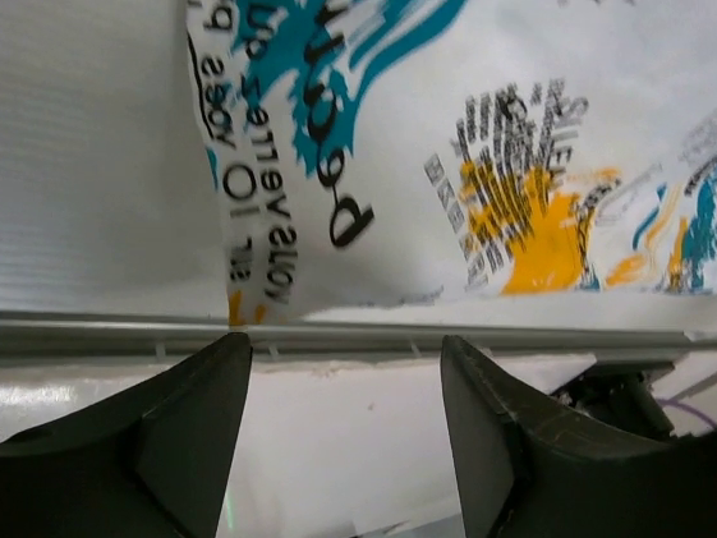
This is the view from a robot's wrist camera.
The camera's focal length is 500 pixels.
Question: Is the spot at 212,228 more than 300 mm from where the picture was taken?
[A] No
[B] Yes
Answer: [A]

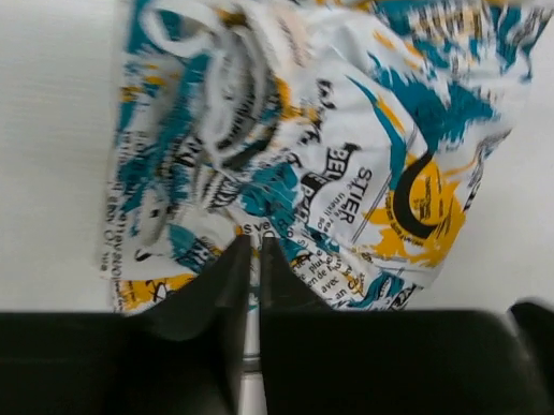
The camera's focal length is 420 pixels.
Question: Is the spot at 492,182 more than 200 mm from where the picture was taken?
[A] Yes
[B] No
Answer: [A]

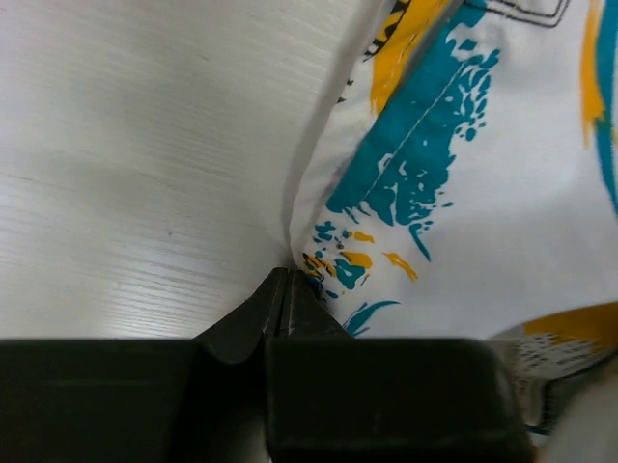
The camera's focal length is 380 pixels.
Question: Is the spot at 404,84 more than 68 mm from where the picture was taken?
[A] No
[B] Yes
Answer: [B]

